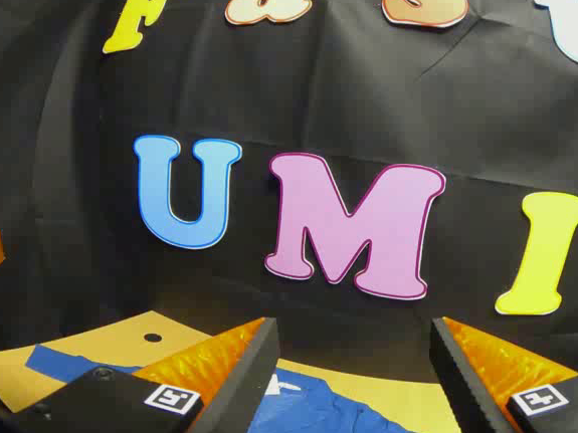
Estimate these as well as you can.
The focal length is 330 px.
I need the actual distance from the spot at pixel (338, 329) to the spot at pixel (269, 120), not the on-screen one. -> 58.2 cm
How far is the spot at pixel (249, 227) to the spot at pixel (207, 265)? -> 18.9 cm
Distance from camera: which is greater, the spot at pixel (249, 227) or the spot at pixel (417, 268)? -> the spot at pixel (249, 227)
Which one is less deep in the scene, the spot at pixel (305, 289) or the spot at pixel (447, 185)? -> the spot at pixel (447, 185)
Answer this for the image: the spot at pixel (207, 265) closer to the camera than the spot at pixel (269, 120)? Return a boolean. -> false
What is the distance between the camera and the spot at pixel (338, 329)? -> 73.1 cm
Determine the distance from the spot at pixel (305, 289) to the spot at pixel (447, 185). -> 41.4 cm
